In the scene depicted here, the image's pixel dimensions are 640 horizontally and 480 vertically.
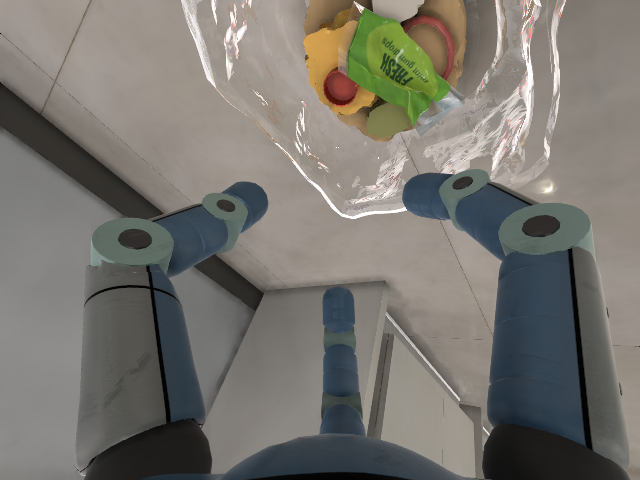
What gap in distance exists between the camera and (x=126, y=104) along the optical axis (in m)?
0.580

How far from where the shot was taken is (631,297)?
1.926 feet

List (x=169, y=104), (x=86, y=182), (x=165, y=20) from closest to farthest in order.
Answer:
(x=165, y=20)
(x=169, y=104)
(x=86, y=182)

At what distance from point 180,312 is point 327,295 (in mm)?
97

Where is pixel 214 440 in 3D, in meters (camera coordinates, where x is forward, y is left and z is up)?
(0.778, 0.297, -0.564)

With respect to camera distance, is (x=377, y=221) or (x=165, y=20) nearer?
(x=165, y=20)

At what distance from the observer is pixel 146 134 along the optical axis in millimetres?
631

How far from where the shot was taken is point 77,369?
667 millimetres

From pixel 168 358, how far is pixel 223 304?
1.023 m

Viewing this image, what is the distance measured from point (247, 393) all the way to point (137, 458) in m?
0.906

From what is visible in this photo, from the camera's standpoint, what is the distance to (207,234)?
8.7 centimetres

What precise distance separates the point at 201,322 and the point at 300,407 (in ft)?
1.450

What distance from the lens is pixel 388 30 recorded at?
272 mm

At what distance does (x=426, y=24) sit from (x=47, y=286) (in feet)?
2.942

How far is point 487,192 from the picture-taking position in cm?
8.5

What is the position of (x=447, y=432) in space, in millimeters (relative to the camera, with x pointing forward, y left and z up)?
(1058, -488, -737)

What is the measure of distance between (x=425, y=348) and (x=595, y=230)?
2.501 ft

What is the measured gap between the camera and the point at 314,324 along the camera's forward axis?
2.789ft

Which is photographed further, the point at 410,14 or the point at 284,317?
the point at 284,317

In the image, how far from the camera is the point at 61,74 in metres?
0.568

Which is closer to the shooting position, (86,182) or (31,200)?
(31,200)

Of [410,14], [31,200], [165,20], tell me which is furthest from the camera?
[31,200]

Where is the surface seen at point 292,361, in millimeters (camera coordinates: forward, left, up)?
(805, 80, -354)
